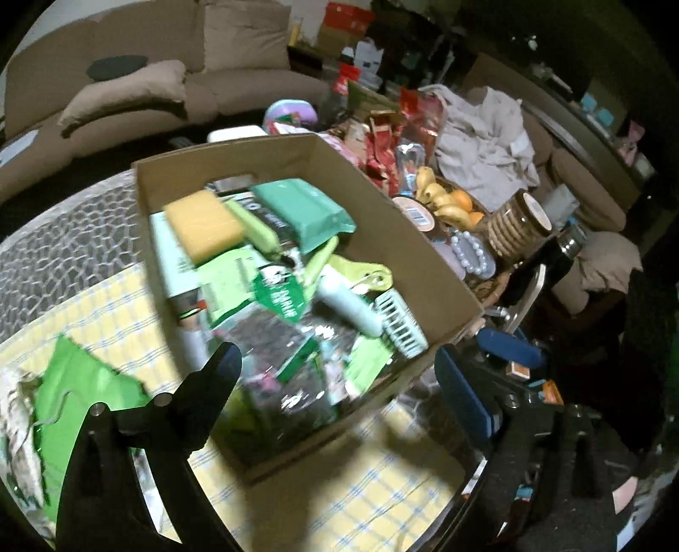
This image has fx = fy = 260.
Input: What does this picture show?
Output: An open cardboard box of mostly green items stands on a checked cloth in a cluttered living room, with dark gripper fingers in the foreground.
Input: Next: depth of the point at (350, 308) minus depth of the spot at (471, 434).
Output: roughly 17.8 cm
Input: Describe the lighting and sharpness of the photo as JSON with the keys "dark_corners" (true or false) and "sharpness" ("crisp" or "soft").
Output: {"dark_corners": true, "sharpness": "soft"}
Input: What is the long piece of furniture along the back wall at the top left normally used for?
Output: Sitting or lounging on
